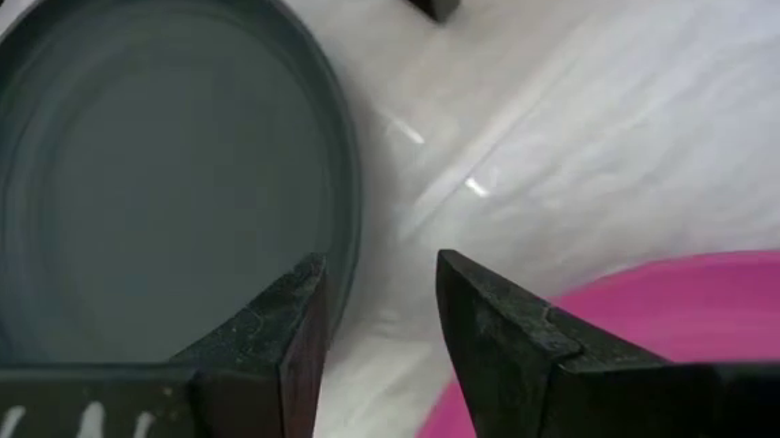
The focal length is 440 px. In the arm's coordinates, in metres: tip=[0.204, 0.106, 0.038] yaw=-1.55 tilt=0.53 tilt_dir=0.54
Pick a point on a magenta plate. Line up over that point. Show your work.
Magenta plate: at (671, 315)
Where the gripper would land: (417, 263)
Offset right in the picture ≈ 0.078 m
Offset up in the picture ≈ -0.016 m
Picture right, in the arm's axes = (cos(yaw), sin(yaw)) = (cos(-1.55), sin(-1.55)) = (0.021, -1.000)
Picture up, in the arm's axes = (-sin(yaw), cos(yaw)) = (1.000, 0.021)
Move = offset right × picture right + offset up × picture up = 0.078 × (0.021, -1.000) + (-0.016) × (1.000, 0.021) = (-0.014, -0.078) m
Target = tip + move = (0.204, 0.106) + (-0.014, -0.078) = (0.190, 0.028) m
Length of the move = √((-0.014)² + (-0.078)²) = 0.079 m
Lined up before moving (within 0.02 m)? 0.079 ≥ 0.02, so no
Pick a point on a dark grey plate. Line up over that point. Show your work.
Dark grey plate: at (141, 164)
Where the gripper would land: (417, 263)
Offset right in the picture ≈ -0.126 m
Offset up in the picture ≈ 0.044 m
Picture right, in the arm's axes = (cos(yaw), sin(yaw)) = (cos(-1.55), sin(-1.55)) = (0.021, -1.000)
Picture up, in the arm's axes = (-sin(yaw), cos(yaw)) = (1.000, 0.021)
Move = offset right × picture right + offset up × picture up = -0.126 × (0.021, -1.000) + 0.044 × (1.000, 0.021) = (0.041, 0.127) m
Target = tip + move = (0.204, 0.106) + (0.041, 0.127) = (0.245, 0.233) m
Length of the move = √(0.041² + 0.127²) = 0.133 m
Lined up before moving (within 0.02 m)? 0.133 ≥ 0.02, so no
